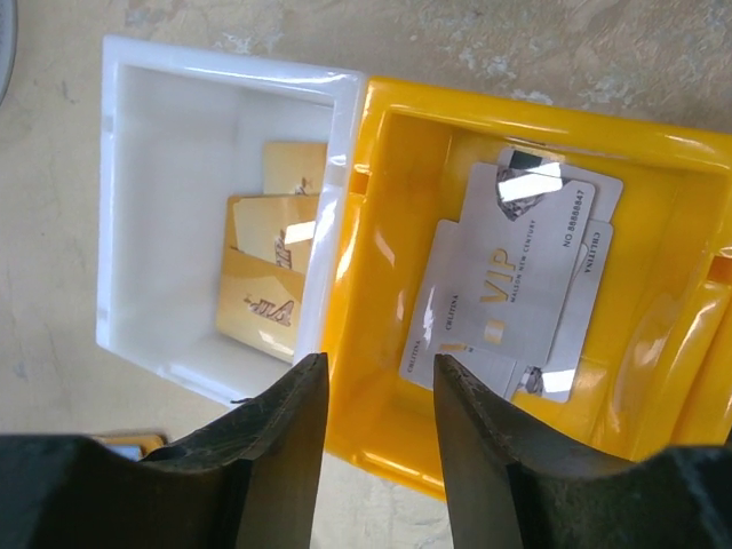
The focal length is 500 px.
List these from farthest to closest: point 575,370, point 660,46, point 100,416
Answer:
point 100,416
point 575,370
point 660,46

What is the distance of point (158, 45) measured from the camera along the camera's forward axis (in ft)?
0.656

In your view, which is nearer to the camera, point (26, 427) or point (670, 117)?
point (670, 117)

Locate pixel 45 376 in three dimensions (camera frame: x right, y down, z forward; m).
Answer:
(-0.254, 0.081, 0.399)

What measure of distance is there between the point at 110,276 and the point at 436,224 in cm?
15.3

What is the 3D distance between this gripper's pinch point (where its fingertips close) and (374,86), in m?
0.090

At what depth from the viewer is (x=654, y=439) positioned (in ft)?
0.478

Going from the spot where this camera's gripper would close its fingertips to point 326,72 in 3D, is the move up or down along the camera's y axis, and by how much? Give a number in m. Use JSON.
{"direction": "up", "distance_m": 0.096}

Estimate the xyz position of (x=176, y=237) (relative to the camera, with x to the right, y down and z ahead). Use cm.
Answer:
(-9.7, -1.9, 25.9)

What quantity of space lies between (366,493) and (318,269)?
172 millimetres

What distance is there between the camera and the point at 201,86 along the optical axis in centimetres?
24.1

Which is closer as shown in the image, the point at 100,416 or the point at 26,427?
the point at 100,416

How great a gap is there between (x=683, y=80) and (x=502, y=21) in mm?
78

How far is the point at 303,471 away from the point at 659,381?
0.109 meters

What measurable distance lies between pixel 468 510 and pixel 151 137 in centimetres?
20.8

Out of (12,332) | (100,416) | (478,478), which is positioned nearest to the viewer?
(478,478)

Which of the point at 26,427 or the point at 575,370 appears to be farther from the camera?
the point at 26,427

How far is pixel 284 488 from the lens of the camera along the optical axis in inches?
3.22

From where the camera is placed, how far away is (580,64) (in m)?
0.204

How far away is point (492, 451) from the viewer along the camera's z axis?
0.074 m

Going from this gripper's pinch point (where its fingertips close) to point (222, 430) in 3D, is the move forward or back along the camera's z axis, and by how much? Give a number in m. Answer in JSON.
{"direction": "back", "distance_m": 0.063}

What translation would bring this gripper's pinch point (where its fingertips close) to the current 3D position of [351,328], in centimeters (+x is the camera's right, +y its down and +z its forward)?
(-0.9, -0.8, 3.9)

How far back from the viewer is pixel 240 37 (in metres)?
0.268

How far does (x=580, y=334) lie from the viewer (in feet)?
0.715

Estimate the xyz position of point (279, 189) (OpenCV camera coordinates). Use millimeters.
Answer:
(-47, -46, 272)

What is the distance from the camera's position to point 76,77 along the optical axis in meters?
0.324

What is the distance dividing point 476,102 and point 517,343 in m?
0.121
